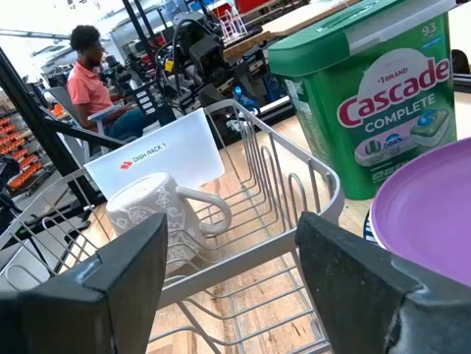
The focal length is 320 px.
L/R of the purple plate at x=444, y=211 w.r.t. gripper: right
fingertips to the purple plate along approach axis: 171 mm
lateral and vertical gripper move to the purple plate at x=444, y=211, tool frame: right by 216 mm; down by 79 mm
